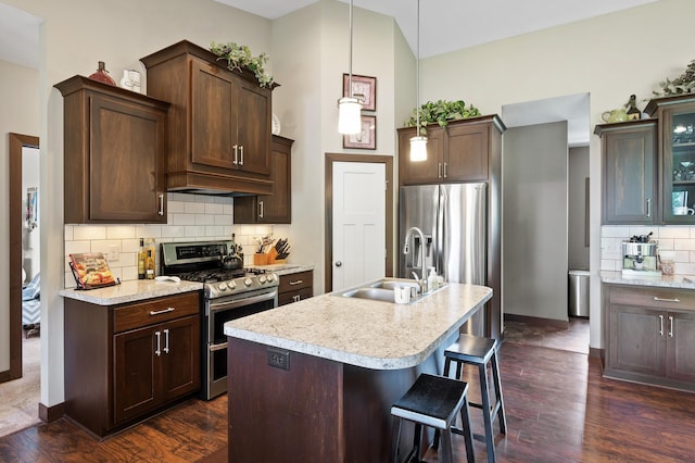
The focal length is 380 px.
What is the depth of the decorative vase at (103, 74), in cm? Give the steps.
Opposite edges: (88, 76), (116, 85)
Physical span ≈ 20.8 cm
Span in pixels = sqrt((116 - 88)^2 + (85 - 76)^2) = 29 px
Depth = focal length * physical span / span in pixels = 380 * 20.8 / 29 = 272.6 cm
